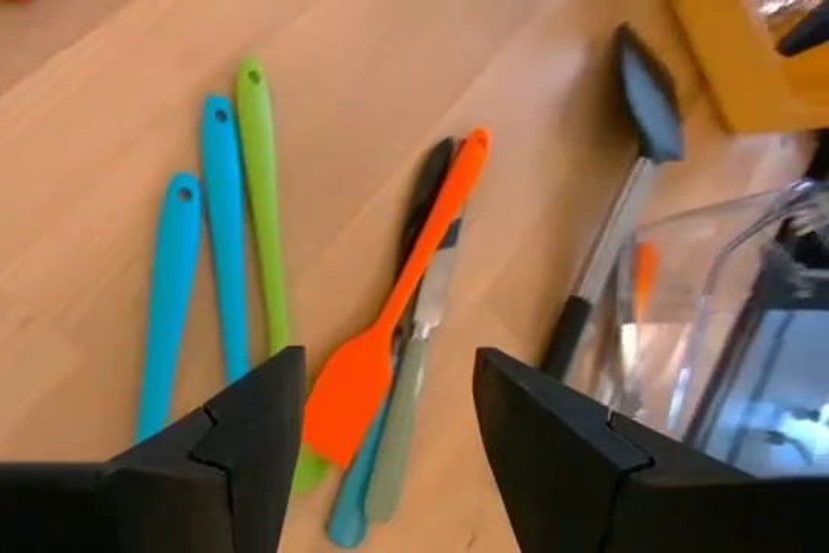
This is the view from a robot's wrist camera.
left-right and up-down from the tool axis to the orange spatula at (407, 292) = Right 2.4 cm; down 4.2 cm.
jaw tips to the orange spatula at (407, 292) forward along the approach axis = 15.4 cm.
